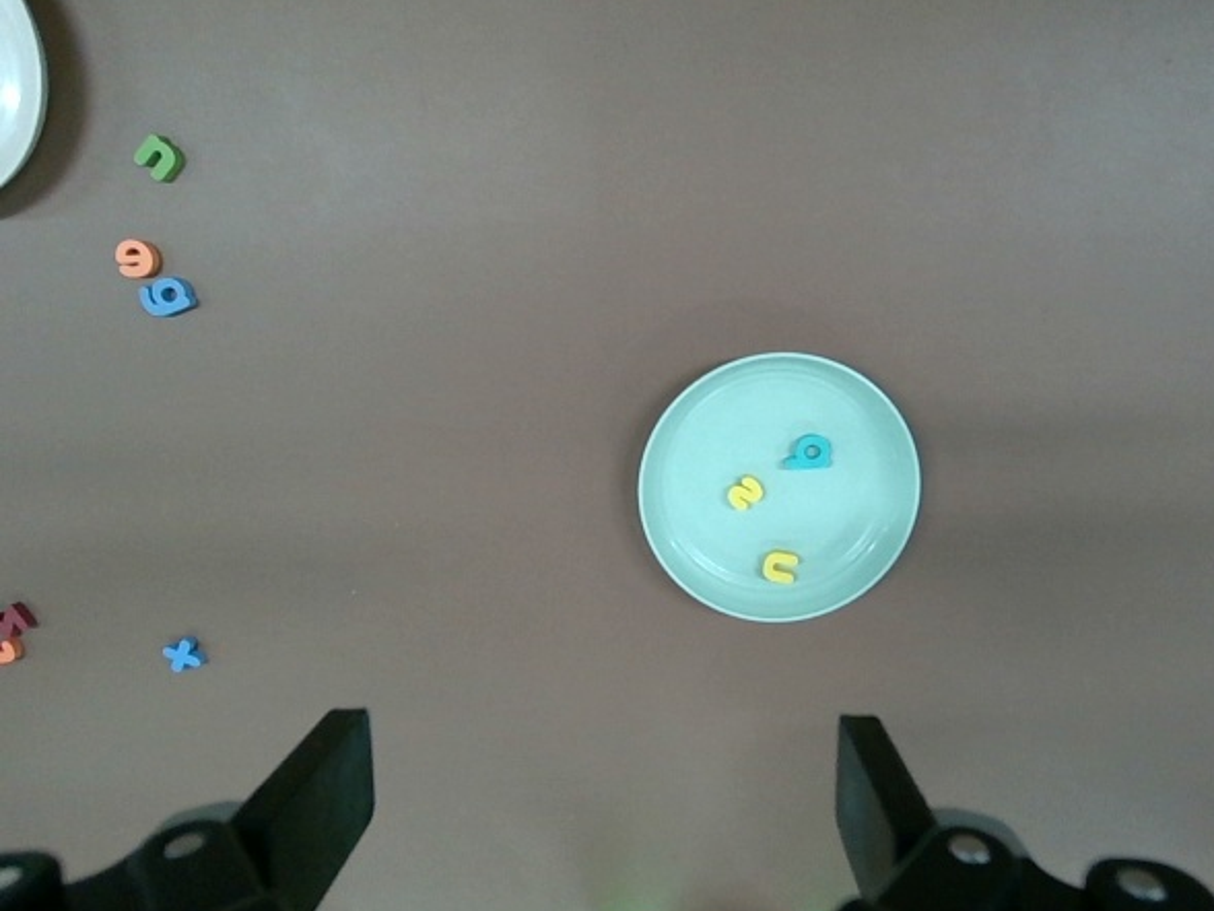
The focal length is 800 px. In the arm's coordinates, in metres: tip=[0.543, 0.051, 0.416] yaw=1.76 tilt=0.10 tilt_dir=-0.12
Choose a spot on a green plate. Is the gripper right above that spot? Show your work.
Green plate: pixel (837, 532)
Going straight down, the gripper lands at: (661, 404)
Error right in the image ≈ 0.129 m
Error up in the image ≈ -0.097 m
Image right, in the arm's axes = (cos(yaw), sin(yaw)) = (cos(1.76), sin(1.76)) = (-0.188, 0.982)
Image up, in the arm's axes = (-sin(yaw), cos(yaw)) = (-0.982, -0.188)
Move = error right × image right + error up × image up = 0.129 × (-0.188, 0.982) + (-0.097) × (-0.982, -0.188) = (0.071, 0.145) m
Goal = tip + move = (0.543, 0.051) + (0.071, 0.145) = (0.614, 0.196) m
Distance to move = √(0.071² + 0.145²) = 0.161 m
Lined up (within 0.02 m)? 0.161 ≥ 0.02, so no
